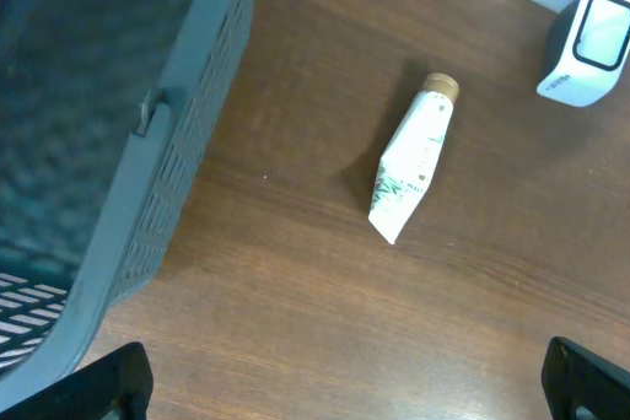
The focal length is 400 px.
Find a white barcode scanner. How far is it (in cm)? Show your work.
Pixel: (596, 25)
Endpoints: (549, 35), (624, 62)
Size in the image = √((624 − 549)² + (62 − 35)²) = 80 px
True size ≈ 10.4 cm
Distance from the camera = focal length × true size ÷ size in the image = 400 × 10.4 ÷ 80 = 52.0 cm
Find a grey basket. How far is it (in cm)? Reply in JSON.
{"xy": [76, 165], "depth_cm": 43.1}
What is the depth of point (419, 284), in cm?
50.1
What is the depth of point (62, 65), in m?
0.441
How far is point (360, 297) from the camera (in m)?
0.483
